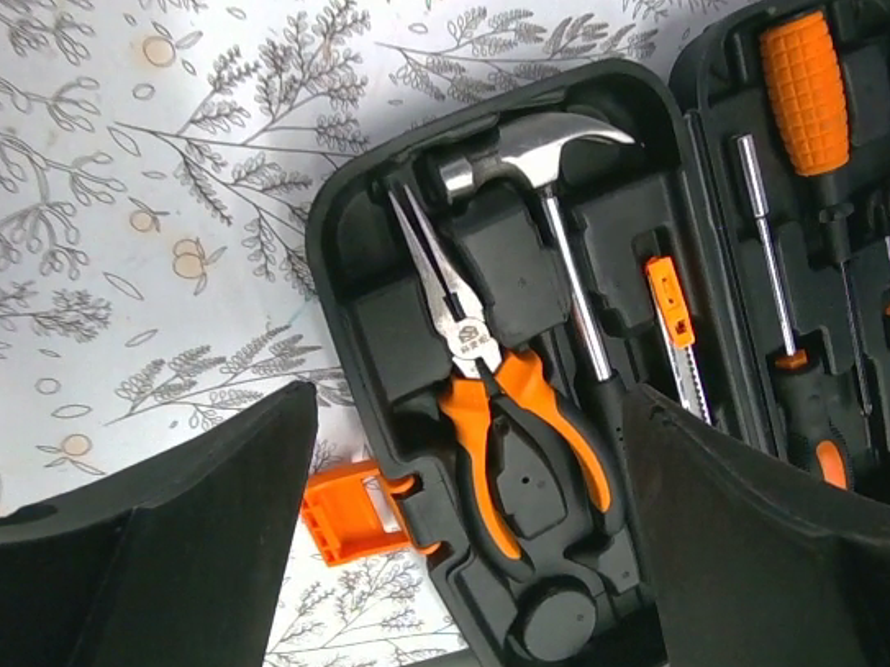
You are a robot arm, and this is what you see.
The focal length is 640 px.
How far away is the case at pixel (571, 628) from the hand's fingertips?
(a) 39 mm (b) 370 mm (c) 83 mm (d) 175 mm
d
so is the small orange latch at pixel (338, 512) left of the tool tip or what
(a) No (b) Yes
b
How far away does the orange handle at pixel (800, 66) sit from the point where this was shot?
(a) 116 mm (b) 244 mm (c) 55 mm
b
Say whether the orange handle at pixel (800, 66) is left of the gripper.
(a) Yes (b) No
b
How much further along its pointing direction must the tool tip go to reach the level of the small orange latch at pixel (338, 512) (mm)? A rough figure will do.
18 mm
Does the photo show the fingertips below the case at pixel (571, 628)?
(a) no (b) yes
a
